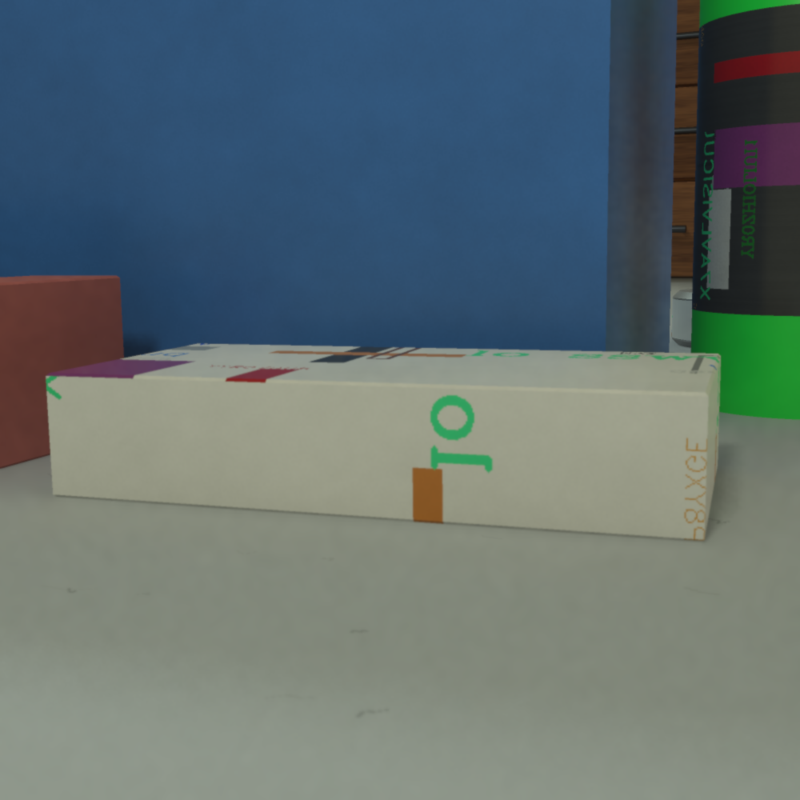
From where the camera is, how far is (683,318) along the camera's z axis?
69.6 cm

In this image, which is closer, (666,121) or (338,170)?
(338,170)

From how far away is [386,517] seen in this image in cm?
28.1

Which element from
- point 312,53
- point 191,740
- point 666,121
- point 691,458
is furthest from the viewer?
point 666,121

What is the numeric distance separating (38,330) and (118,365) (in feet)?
0.18

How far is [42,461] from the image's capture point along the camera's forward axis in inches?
14.30

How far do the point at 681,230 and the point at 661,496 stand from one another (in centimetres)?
139.8

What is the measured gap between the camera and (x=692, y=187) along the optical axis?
1.60 m

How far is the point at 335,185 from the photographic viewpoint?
0.41 meters

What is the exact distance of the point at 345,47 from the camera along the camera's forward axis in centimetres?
39.8

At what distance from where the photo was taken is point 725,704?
169 millimetres

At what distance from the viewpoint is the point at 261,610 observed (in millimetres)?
215

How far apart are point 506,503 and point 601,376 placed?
0.04 m

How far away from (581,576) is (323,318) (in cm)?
20.7

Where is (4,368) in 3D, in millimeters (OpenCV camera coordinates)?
(-126, -10, 350)

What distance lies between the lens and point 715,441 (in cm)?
31.2

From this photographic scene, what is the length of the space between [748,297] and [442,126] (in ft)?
0.46

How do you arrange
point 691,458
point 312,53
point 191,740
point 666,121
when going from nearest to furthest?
point 191,740 < point 691,458 < point 312,53 < point 666,121

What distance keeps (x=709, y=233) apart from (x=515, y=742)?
32.7 cm

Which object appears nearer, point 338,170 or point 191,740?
point 191,740

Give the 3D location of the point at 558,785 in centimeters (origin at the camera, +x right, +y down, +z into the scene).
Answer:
(2.1, 5.1, 14.5)

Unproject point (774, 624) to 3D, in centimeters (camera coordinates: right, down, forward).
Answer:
(6.9, 4.2, 20.3)

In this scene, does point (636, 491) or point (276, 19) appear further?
point (276, 19)
